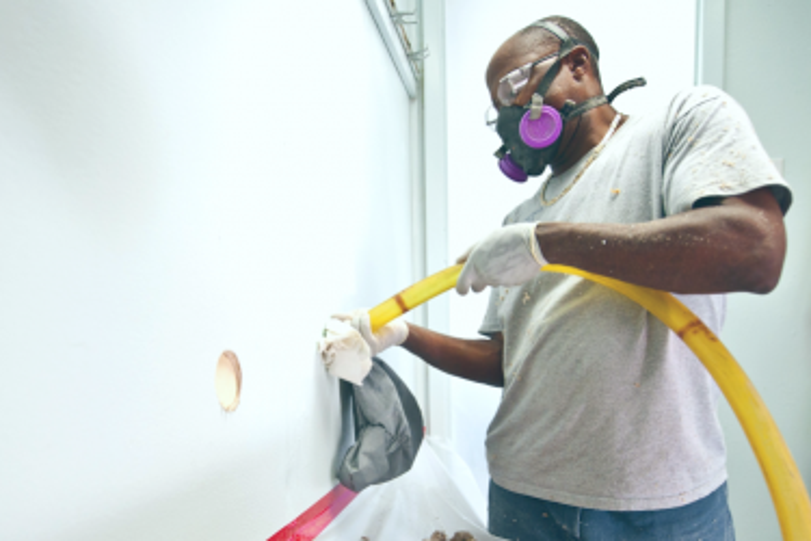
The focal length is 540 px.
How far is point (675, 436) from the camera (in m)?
0.77
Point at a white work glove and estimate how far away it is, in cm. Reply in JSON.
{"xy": [355, 345], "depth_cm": 79.3}
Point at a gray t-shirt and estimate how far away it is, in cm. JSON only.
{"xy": [606, 342], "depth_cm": 79.1}
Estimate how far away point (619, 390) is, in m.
0.78
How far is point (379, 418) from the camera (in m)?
0.84
